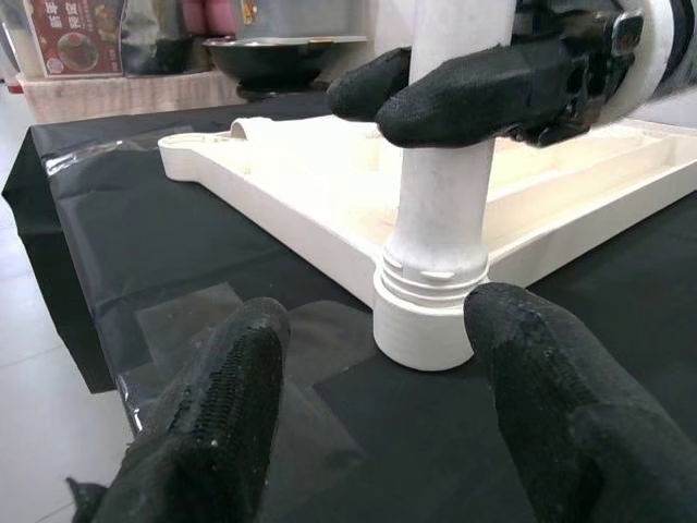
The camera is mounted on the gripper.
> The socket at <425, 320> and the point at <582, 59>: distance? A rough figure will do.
About 0.11 m, straight-line.
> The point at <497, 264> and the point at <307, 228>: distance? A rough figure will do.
About 0.11 m, straight-line.
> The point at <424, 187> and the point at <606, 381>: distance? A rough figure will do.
About 0.12 m, straight-line.
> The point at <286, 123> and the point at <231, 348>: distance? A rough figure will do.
About 0.40 m, straight-line.
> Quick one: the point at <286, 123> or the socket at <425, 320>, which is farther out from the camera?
The point at <286, 123> is further.
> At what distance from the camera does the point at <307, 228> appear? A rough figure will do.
Depth: 0.28 m.
